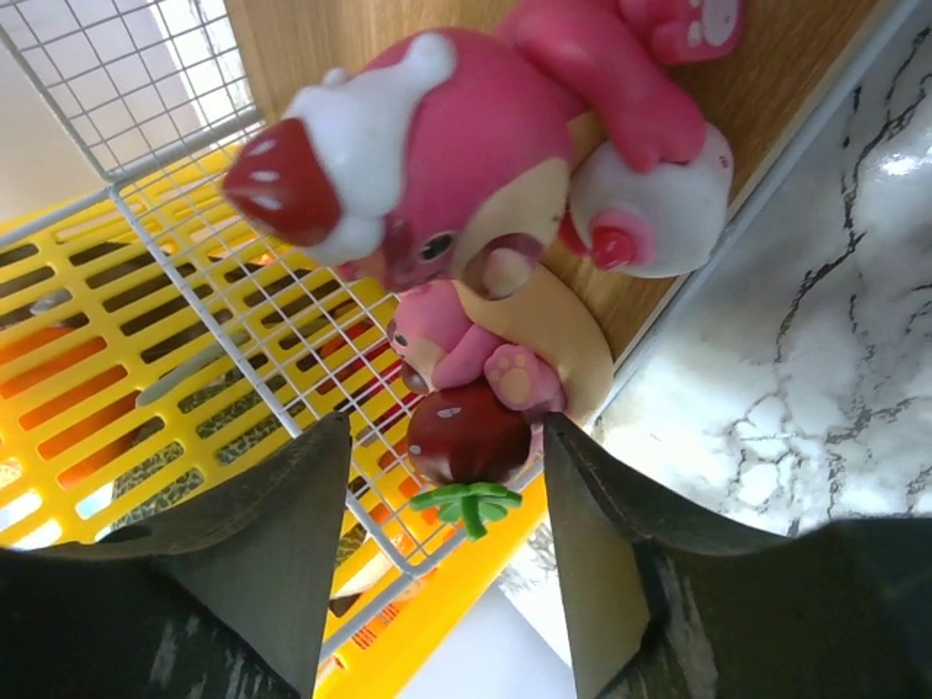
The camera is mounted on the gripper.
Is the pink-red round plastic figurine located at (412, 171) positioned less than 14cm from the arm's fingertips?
Yes

